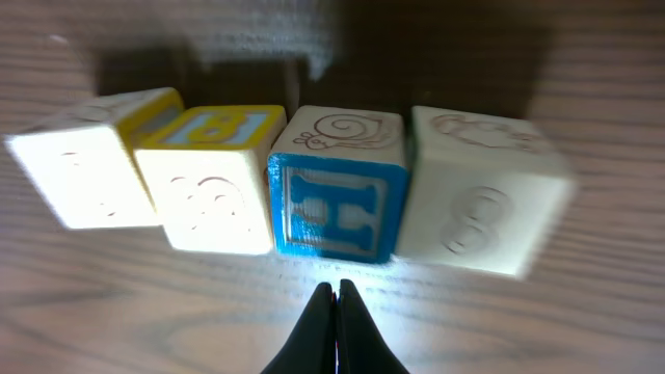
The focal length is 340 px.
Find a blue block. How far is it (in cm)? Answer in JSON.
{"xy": [338, 196], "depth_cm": 7.5}
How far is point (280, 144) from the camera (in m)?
0.076
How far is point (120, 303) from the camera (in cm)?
16.5
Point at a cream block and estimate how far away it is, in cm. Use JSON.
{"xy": [493, 178], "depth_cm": 6.7}
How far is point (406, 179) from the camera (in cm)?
7.3
